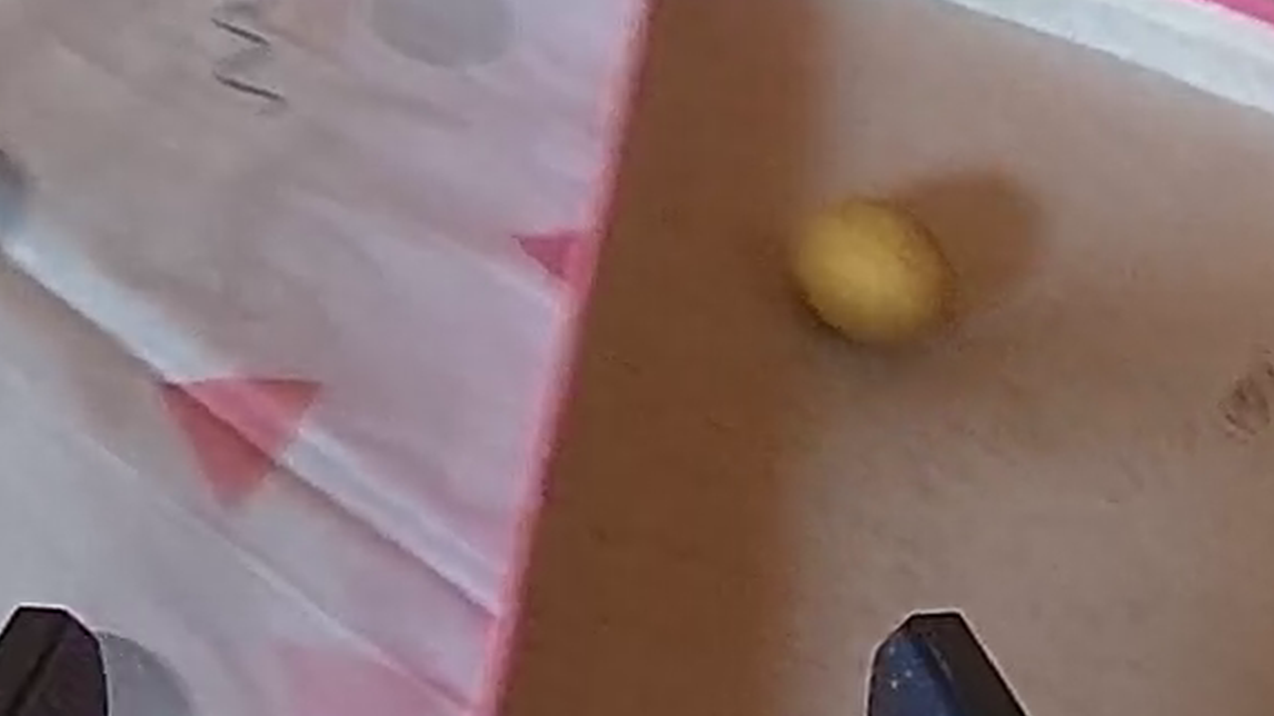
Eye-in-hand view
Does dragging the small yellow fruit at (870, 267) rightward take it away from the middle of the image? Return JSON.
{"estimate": "yes"}
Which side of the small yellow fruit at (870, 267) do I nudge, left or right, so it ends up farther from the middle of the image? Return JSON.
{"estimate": "left"}
